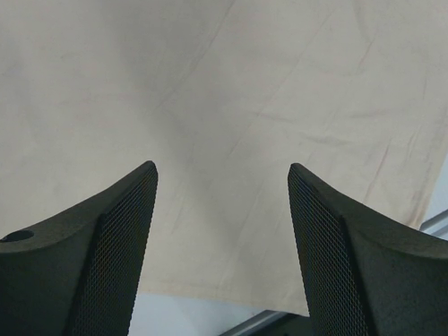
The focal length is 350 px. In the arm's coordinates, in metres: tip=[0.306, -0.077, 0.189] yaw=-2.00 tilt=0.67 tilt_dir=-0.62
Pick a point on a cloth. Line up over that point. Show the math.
Cloth: at (225, 45)
Where the gripper would land: (195, 106)
Error right in the image ≈ 0.028 m
Error up in the image ≈ 0.055 m
Image right, in the arm's axes = (cos(yaw), sin(yaw)) = (cos(-2.00), sin(-2.00)) = (-0.416, -0.909)
Image up, in the arm's axes = (-sin(yaw), cos(yaw)) = (0.909, -0.416)
Move = error right × image right + error up × image up = 0.028 × (-0.416, -0.909) + 0.055 × (0.909, -0.416) = (0.038, -0.048) m
Target = tip + move = (0.306, -0.077) + (0.038, -0.048) = (0.344, -0.125) m
Length of the move = √(0.038² + (-0.048)²) = 0.061 m
Lined up before the move (within 0.02 m)? 0.061 ≥ 0.02, so no
